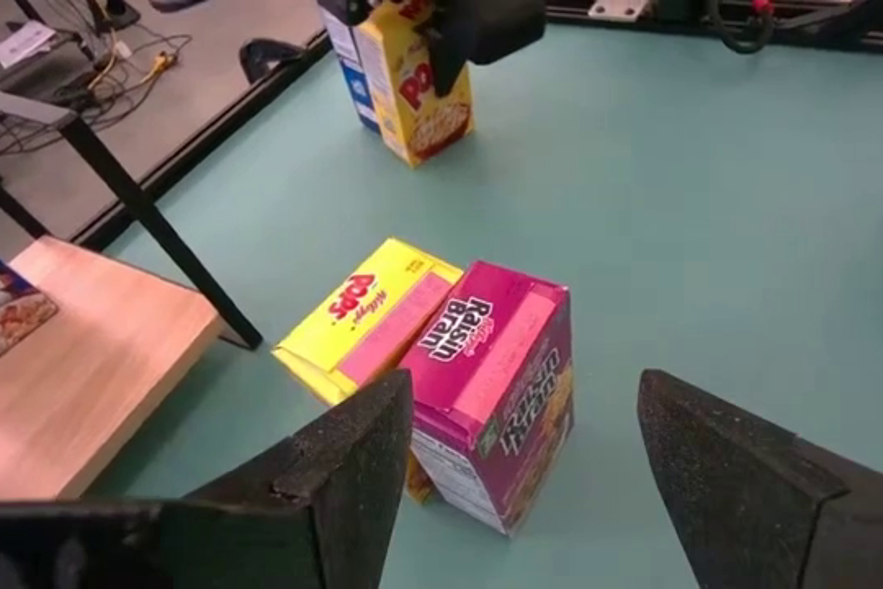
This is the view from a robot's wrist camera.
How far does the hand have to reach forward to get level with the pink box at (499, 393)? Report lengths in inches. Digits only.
2.4
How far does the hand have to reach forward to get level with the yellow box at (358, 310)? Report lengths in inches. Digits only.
3.9
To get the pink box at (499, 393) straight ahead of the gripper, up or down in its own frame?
down
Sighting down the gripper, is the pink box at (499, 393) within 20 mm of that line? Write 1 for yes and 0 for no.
0
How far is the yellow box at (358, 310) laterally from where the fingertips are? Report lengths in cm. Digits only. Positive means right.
-5.8
